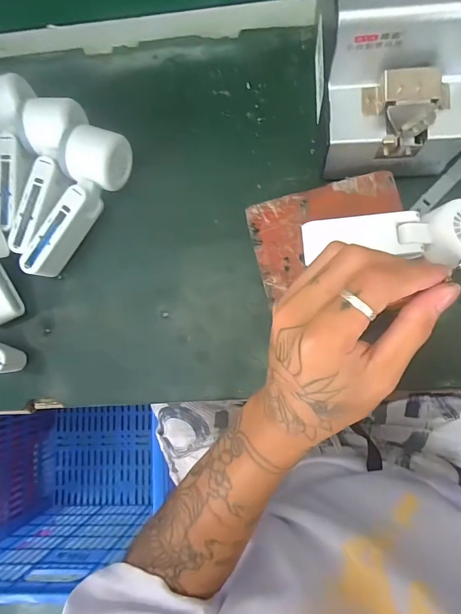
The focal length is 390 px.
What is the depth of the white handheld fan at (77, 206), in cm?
40.0
